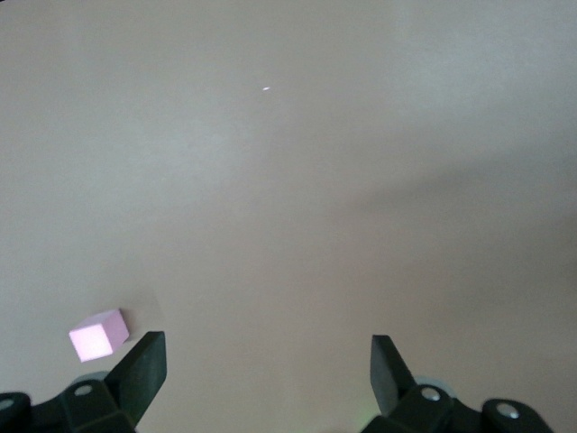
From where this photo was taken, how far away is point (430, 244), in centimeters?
62.3

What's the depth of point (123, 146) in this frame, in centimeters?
59.6

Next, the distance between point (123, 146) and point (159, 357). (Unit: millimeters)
537

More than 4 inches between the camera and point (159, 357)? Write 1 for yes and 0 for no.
1

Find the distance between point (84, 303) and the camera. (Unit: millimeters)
659

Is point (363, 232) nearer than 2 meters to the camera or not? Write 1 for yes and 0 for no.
1

